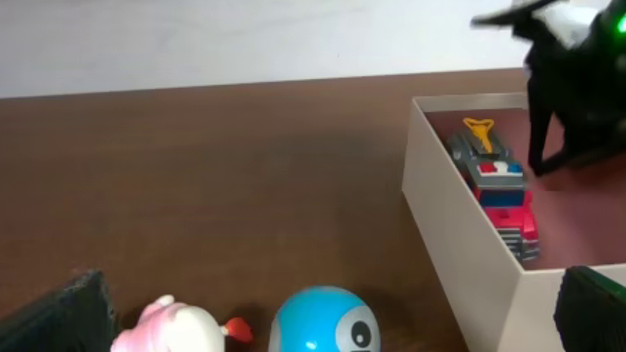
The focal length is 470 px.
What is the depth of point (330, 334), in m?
0.23
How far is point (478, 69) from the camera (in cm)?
68.9
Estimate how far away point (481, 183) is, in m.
0.32
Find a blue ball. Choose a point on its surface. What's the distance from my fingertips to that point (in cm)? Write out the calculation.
Where the fingertips would meet: at (335, 294), depth ≈ 9.5 cm
Blue ball: at (325, 338), depth ≈ 22.5 cm
Forward = object depth - fingertip depth = 22.5 - 9.5 = 13.0 cm
Right of the fingertips ≈ -0.6 cm
Down from the fingertips ≈ 6.8 cm
Distance = sqrt(forward^2 + right^2 + down^2) = sqrt(13.0^2 + (-0.6)^2 + 6.8^2) = 14.7 cm
